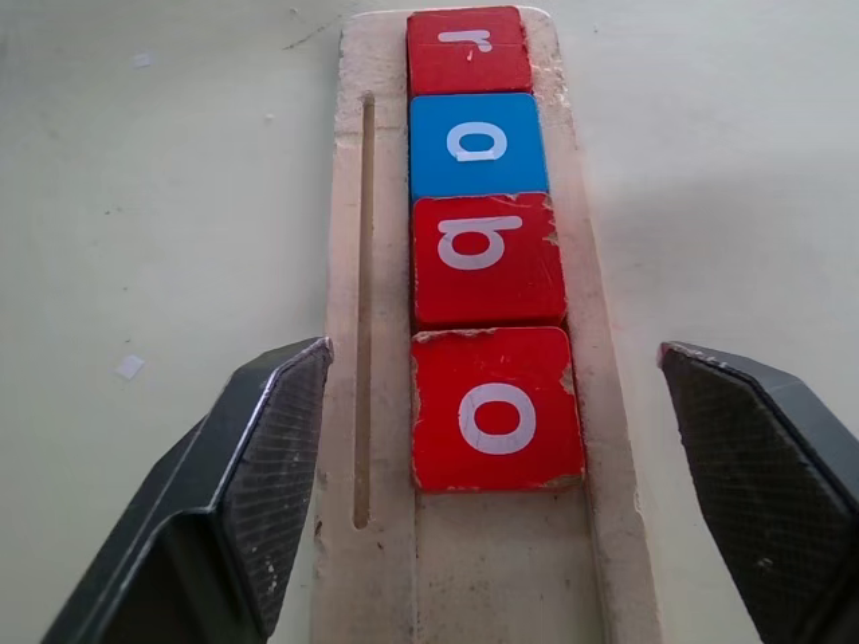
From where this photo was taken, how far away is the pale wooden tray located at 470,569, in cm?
9.8 centimetres
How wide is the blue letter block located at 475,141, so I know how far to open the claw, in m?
0.032 metres
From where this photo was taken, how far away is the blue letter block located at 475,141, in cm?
12.8 centimetres
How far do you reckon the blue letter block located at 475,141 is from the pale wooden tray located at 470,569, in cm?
9.5 centimetres
